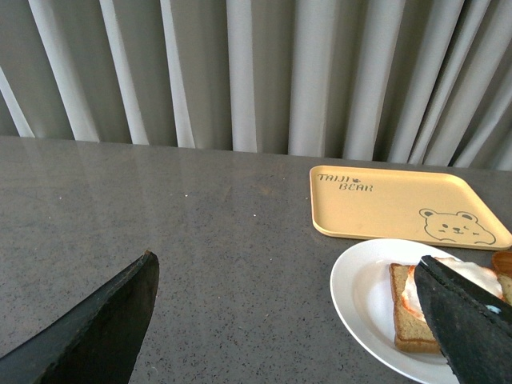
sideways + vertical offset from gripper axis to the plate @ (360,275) 124 millimeters right, 219 millimeters down.
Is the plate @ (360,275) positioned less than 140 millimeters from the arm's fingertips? No.
